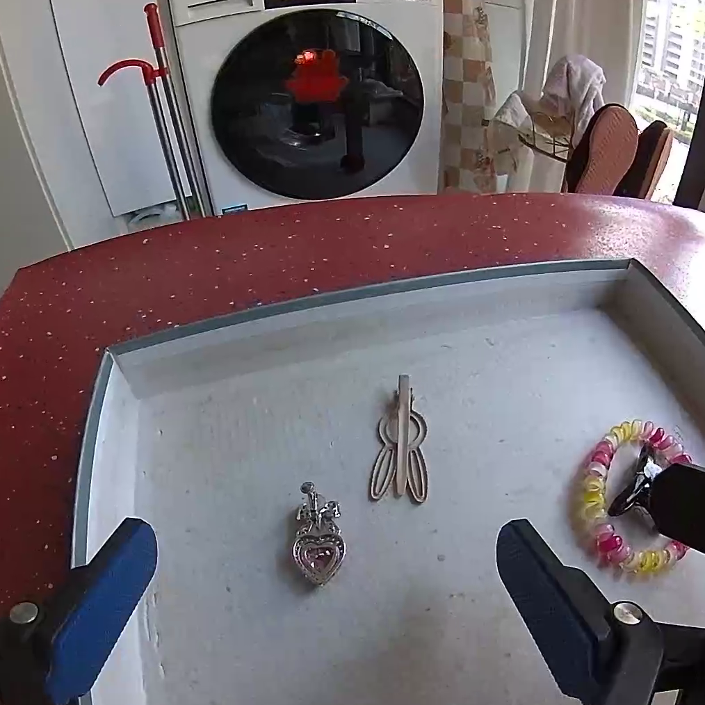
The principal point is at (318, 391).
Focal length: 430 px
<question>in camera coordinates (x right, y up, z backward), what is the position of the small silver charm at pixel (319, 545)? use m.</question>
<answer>-0.002, -0.050, -0.143</answer>
